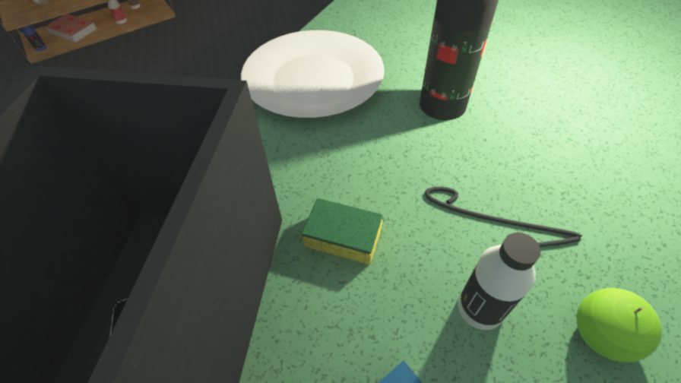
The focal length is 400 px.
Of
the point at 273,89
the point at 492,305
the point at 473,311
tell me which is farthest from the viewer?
the point at 273,89

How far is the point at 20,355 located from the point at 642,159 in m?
0.775

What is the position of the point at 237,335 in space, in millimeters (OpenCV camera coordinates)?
(-99, 138, 381)

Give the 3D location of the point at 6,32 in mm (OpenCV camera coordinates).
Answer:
(-1396, -665, 1659)

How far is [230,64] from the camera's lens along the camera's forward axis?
5.740ft

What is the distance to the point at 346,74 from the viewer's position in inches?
27.37

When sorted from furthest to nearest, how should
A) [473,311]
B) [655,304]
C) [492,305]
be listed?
[655,304] > [473,311] > [492,305]

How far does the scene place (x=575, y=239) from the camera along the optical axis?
0.483 metres

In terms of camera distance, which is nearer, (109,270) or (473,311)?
(473,311)

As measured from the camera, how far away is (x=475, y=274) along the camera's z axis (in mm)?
380

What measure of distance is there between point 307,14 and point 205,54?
554mm

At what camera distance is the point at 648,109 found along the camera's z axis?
2.060 ft

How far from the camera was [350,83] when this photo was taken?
680mm

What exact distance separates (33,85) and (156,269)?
0.241m

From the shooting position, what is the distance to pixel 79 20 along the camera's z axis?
1925 millimetres

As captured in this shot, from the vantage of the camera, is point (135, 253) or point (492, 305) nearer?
point (492, 305)

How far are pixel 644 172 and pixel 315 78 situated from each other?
513 millimetres

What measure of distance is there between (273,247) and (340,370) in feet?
0.534

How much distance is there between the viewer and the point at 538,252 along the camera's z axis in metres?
0.331

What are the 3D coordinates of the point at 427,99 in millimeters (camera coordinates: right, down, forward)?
(134, -142, 612)

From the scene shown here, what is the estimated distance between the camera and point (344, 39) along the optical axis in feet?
2.411

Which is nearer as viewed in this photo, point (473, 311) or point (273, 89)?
point (473, 311)

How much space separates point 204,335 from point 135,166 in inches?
9.16
